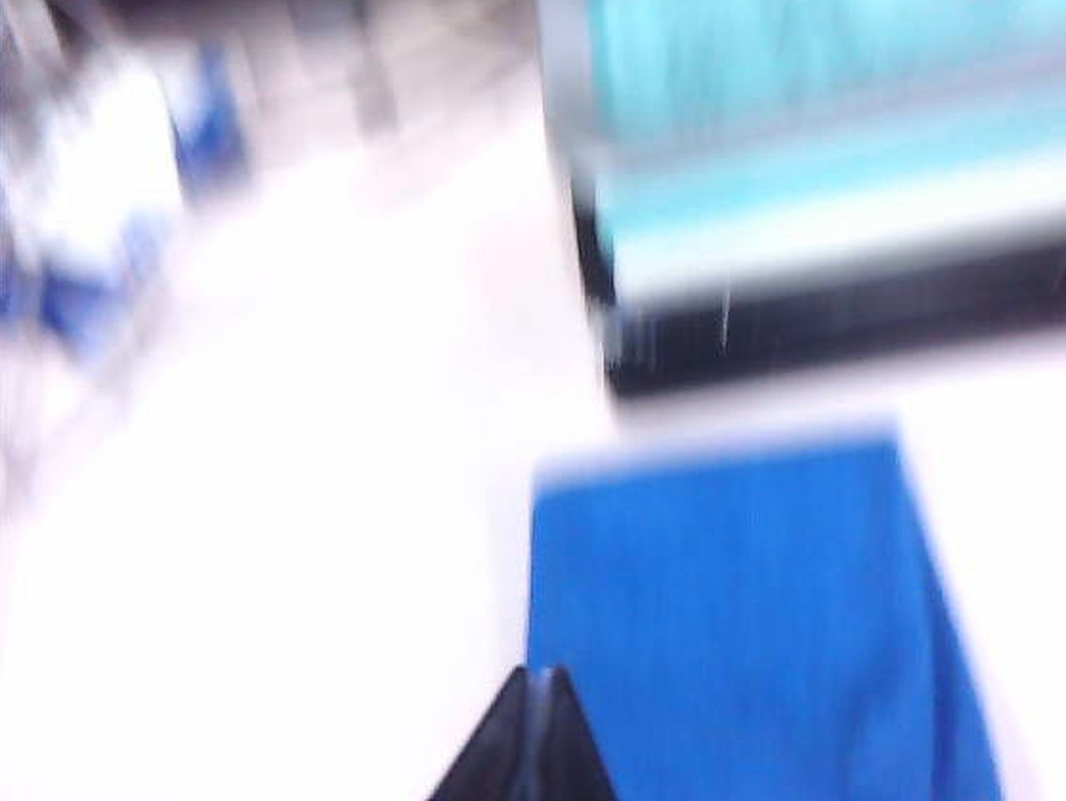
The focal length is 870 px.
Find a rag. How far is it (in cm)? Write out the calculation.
Location: (732, 631)
Endpoints: (527, 661), (949, 617)
Span in pixels = √((949 − 527)² + (661 − 617)²) = 424 px
Real span ≈ 16.6 cm
Distance from the camera = focal length × real span / span in pixels = 870 × 16.6 / 424 = 34.1 cm
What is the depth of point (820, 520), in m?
0.353
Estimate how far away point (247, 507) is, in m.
0.429
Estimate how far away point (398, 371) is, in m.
0.440
